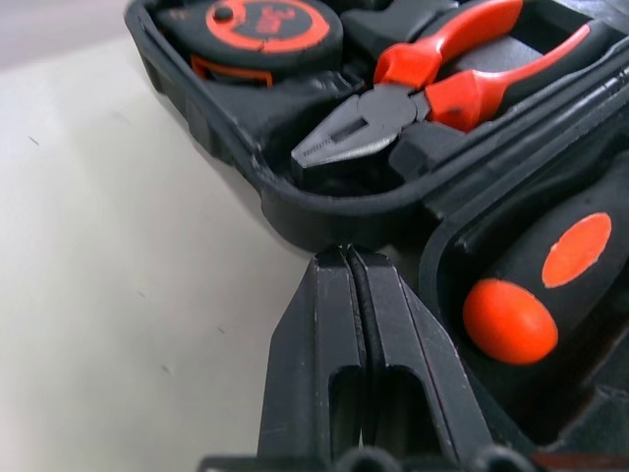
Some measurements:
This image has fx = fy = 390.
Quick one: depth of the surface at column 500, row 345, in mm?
Approx. 90 mm

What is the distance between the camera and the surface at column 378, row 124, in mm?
Approx. 108 mm

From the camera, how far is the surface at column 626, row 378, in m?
Approx. 0.092 m

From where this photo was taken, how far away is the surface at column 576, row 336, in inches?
Approx. 3.8 in

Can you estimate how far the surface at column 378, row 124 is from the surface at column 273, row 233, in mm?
Approx. 46 mm

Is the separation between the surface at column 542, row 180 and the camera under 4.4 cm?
No

